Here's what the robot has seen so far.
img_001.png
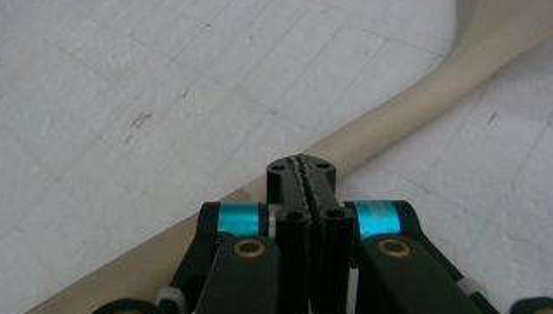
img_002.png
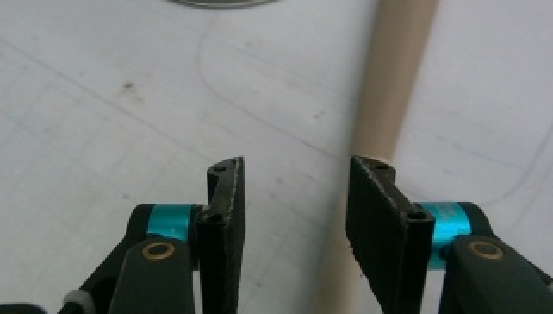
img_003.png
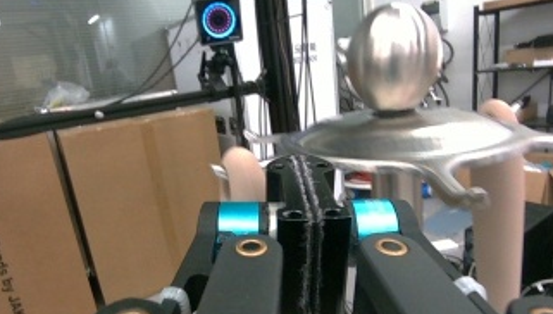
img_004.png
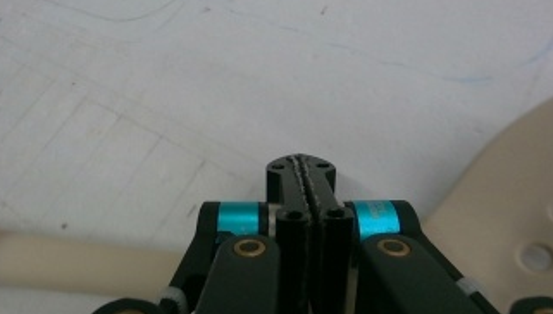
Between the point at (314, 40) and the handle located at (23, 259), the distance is 12.3 cm.
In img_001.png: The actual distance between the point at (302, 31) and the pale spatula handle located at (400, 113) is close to 6.6 cm.
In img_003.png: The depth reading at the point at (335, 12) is 317.7 cm.
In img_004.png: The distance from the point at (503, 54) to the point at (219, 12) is 10.2 cm.
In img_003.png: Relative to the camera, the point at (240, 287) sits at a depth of 5.9 cm.
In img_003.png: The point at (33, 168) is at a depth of 150.3 cm.
